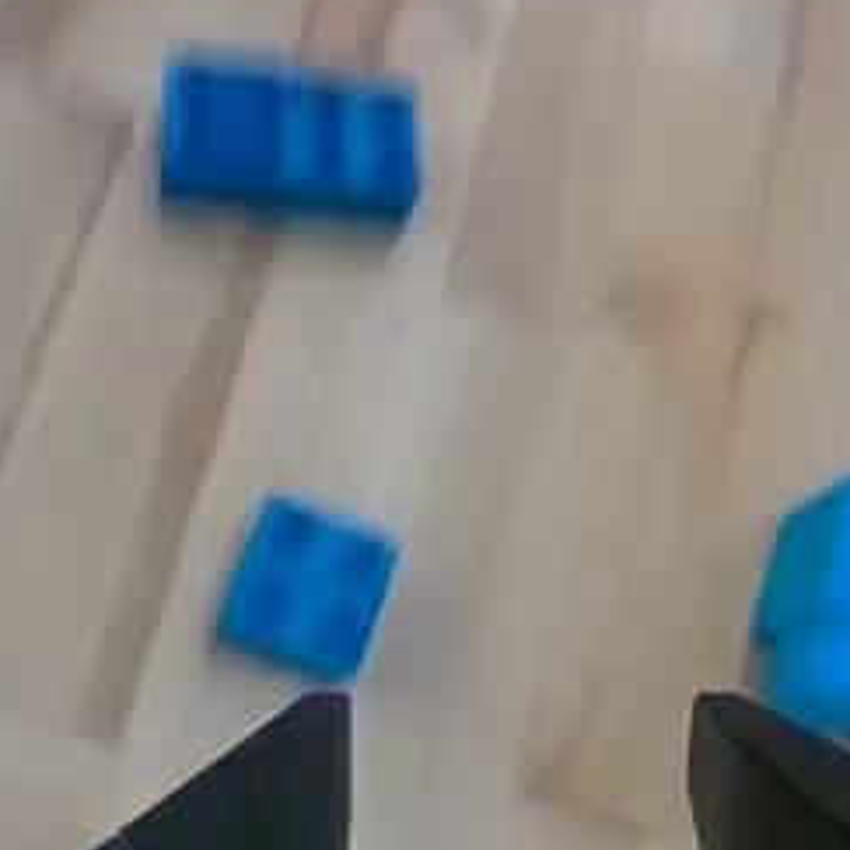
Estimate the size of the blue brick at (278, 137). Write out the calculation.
Real size ≈ 6.2 cm
Edges: (164, 126), (418, 151)
Size in the image = √((418 - 164)² + (151 - 126)²) = 255 px
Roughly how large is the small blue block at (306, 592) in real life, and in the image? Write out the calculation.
Real size ≈ 3.4 cm
Edges: (281, 662), (335, 514)
Size in the image = √((335 - 281)² + (662 - 514)²) = 158 px
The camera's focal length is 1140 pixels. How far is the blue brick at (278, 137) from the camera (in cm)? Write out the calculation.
Depth = focal length × real size / size in the image = 1140 × 6.2 / 255 = 27.7 cm
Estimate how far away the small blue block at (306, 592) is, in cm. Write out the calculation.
Depth = focal length × real size / size in the image = 1140 × 3.4 / 158 = 24.5 cm
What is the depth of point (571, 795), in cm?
26.4
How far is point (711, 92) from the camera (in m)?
0.351
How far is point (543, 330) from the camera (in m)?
0.303
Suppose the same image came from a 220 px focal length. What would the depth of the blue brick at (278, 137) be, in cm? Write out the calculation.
Depth = focal length × real size / size in the image = 220 × 6.2 / 255 = 5.3 cm
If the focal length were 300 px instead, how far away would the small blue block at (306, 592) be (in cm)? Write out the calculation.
Depth = focal length × real size / size in the image = 300 × 3.4 / 158 = 6.5 cm
